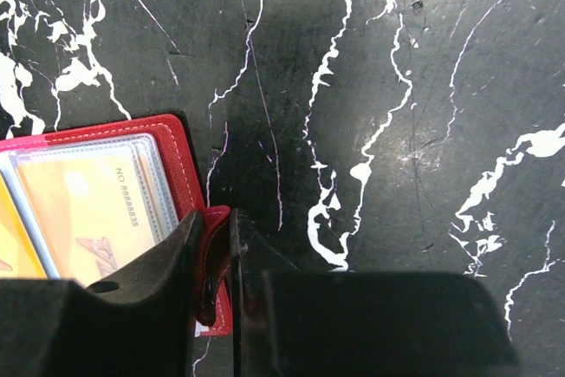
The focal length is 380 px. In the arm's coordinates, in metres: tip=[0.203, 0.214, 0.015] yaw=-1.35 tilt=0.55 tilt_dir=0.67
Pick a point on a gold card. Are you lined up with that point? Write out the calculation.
Gold card: at (84, 191)
Spot straight below the gripper: (214, 217)
Gap right in the image: about -0.057 m
Gap up in the image: about 0.006 m
Image right, in the arm's axes = (cos(yaw), sin(yaw)) = (cos(-1.35), sin(-1.35)) = (0.219, -0.976)
Image up, in the arm's axes = (-sin(yaw), cos(yaw)) = (0.976, 0.219)
Move = gap right * image right + gap up * image up = -0.057 * (0.219, -0.976) + 0.006 * (0.976, 0.219) = (-0.007, 0.057) m
Goal = tip + move = (0.203, 0.214) + (-0.007, 0.057) = (0.196, 0.271) m
Distance to move = sqrt((-0.007)^2 + 0.057^2) = 0.057 m
Lined up (within 0.02 m)? 0.057 >= 0.02, so no
